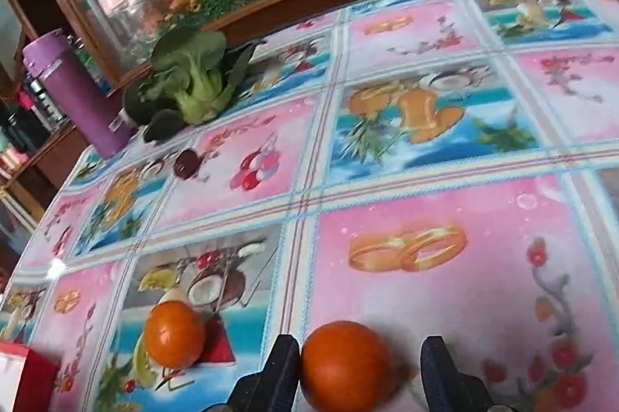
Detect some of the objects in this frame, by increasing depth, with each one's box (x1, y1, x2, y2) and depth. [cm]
orange fruit: [143, 301, 206, 369], 14.5 cm
green leafy vegetable: [123, 28, 256, 142], 30.1 cm

